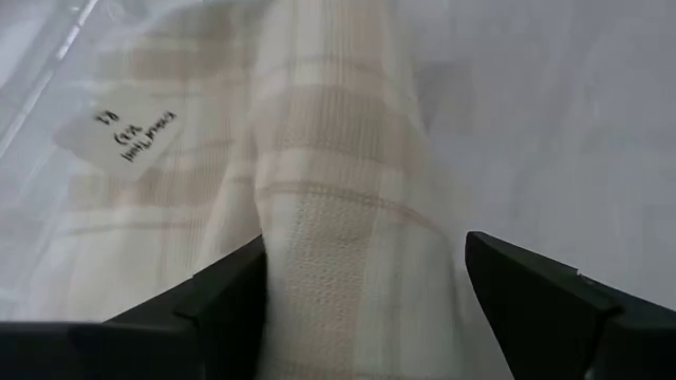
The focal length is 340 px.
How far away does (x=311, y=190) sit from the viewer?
0.300 ft

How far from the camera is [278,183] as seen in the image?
95 millimetres

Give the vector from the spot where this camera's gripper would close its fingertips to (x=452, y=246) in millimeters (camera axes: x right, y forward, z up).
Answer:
(32, 20, -1)

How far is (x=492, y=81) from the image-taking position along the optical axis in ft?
0.509

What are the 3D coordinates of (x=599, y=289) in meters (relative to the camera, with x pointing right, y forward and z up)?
(0.051, 0.067, -0.019)

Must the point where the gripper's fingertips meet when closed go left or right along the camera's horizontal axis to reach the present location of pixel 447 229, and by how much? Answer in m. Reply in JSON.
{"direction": "right", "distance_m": 0.031}

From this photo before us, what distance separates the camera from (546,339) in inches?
2.78

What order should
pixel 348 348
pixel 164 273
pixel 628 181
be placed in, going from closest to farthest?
pixel 348 348 → pixel 628 181 → pixel 164 273

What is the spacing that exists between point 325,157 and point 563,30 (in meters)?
0.140

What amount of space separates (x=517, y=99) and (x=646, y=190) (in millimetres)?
58

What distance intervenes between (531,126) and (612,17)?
0.224 feet

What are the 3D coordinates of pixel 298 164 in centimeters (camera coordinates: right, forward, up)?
(-1.2, 9.4, 0.8)

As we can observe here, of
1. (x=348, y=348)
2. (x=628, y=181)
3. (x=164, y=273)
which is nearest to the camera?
(x=348, y=348)

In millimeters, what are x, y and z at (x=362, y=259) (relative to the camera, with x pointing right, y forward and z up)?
(6, 89, -17)

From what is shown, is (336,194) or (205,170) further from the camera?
(205,170)

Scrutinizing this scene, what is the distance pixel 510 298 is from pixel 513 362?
0.016m

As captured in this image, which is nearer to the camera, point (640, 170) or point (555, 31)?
point (640, 170)

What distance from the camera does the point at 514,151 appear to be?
13.9 centimetres

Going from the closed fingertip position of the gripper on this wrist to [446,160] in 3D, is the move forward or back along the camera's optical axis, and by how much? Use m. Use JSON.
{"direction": "forward", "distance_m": 0.035}

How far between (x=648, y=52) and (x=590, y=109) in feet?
0.120

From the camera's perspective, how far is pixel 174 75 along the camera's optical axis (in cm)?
19.9

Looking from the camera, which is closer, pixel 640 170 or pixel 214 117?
pixel 640 170

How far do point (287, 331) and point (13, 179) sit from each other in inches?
9.03

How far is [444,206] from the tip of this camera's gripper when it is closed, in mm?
44

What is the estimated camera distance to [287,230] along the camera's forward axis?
8.9 cm

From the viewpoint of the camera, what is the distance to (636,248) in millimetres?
115

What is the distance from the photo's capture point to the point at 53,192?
7.61 inches
